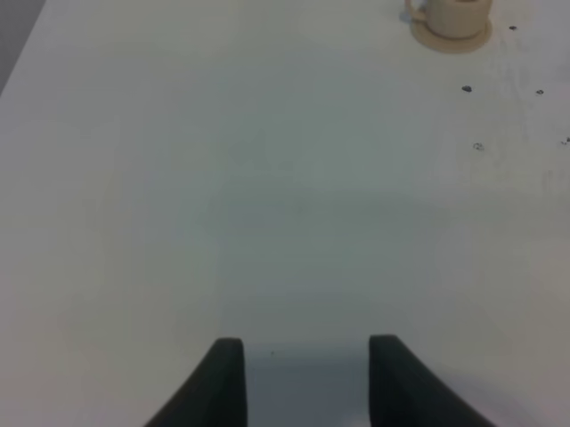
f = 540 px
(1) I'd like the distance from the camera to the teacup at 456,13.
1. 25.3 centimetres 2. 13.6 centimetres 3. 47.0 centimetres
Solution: 3.
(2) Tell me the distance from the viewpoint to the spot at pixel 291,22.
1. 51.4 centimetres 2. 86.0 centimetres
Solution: 1.
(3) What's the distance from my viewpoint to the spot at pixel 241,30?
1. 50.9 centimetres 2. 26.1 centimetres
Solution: 1.
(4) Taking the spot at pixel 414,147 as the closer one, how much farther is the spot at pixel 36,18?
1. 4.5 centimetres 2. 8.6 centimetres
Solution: 2.
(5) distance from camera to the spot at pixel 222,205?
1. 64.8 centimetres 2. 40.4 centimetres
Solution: 2.
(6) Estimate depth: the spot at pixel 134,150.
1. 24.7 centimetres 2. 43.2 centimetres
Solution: 2.
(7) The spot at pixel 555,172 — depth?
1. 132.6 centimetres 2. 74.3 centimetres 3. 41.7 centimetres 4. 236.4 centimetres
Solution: 3.
